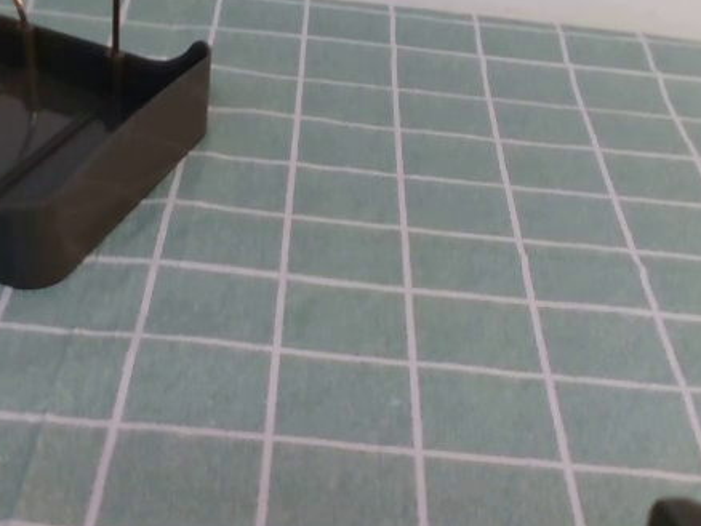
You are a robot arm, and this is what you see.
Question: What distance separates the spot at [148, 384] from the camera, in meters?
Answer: 0.320 m.

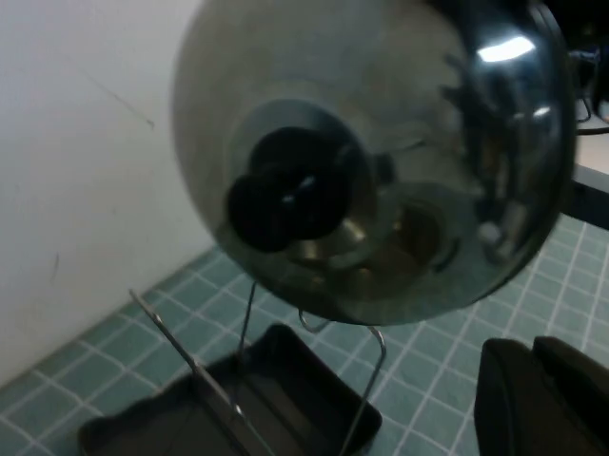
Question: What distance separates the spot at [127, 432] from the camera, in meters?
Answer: 0.493 m.

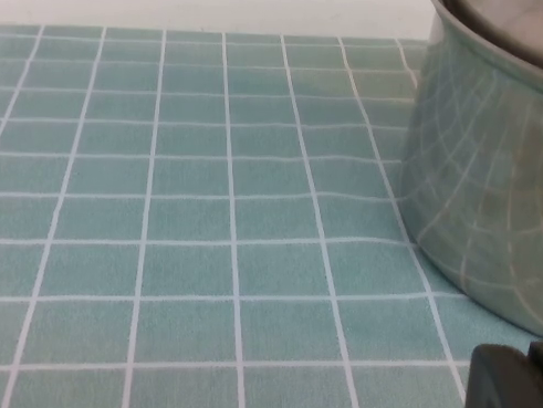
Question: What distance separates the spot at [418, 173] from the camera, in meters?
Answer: 0.355 m.

